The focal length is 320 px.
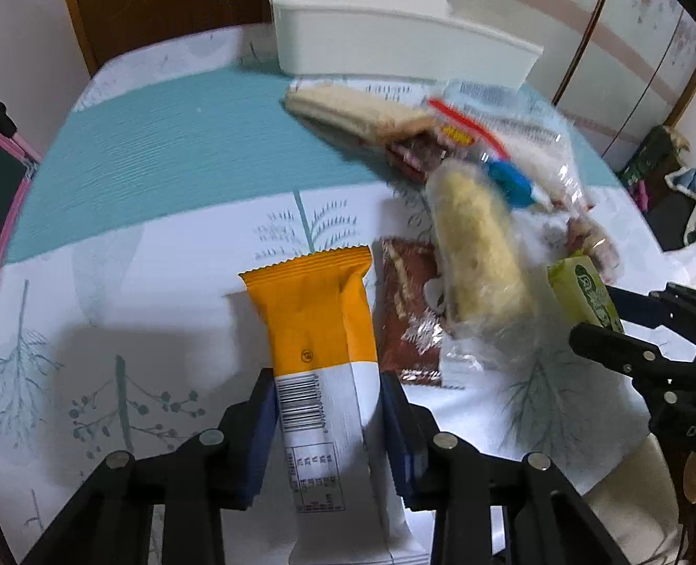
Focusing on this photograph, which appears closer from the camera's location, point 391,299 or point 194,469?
point 194,469

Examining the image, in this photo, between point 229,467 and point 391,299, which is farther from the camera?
point 391,299

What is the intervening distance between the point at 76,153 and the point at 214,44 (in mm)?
255

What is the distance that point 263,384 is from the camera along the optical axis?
0.10 metres

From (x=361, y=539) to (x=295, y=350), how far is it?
73 millimetres

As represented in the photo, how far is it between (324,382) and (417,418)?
0.110 ft

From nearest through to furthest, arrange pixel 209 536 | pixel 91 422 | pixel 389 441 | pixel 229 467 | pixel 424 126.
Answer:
1. pixel 209 536
2. pixel 229 467
3. pixel 389 441
4. pixel 91 422
5. pixel 424 126

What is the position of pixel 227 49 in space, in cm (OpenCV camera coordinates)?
(-15.0, -31.2, 31.6)

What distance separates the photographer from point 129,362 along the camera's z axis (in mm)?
133

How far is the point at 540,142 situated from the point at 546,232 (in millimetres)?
73

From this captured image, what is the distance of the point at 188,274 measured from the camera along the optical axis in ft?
0.53

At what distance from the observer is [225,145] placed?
0.700 ft

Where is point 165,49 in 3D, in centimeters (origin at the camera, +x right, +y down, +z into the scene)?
(-26.2, -35.9, 32.5)

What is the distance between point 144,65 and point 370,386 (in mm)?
477

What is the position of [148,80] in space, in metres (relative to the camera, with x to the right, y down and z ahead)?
(-0.230, -0.247, 0.269)

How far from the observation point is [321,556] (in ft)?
0.26

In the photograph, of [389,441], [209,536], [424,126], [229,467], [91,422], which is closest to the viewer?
[209,536]

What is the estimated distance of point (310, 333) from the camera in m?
0.11

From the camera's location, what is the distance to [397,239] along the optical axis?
0.17 meters

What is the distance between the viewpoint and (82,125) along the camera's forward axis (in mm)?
225

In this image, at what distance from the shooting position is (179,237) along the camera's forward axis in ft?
0.56

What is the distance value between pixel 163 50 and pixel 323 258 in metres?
0.47

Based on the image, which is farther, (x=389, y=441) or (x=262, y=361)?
(x=262, y=361)
